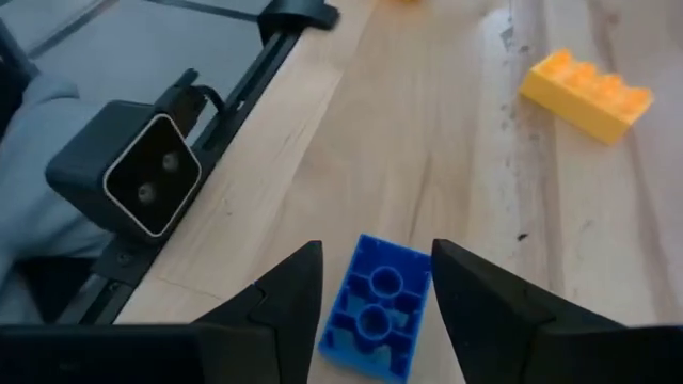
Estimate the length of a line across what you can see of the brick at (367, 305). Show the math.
True span ≈ 3.1 cm
Opposite edges: (337, 295), (419, 322)
Span in pixels = √((419 − 337)² + (322 − 295)²) = 86 px
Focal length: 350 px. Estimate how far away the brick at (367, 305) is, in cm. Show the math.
Distance = focal length × true span ÷ span in pixels = 350 × 3.1 ÷ 86 = 12.6 cm
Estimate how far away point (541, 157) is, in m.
0.199
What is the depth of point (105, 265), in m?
0.155
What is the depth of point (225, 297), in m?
0.150
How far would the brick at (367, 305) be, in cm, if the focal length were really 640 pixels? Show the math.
Distance = focal length × true span ÷ span in pixels = 640 × 3.1 ÷ 86 = 23.1 cm
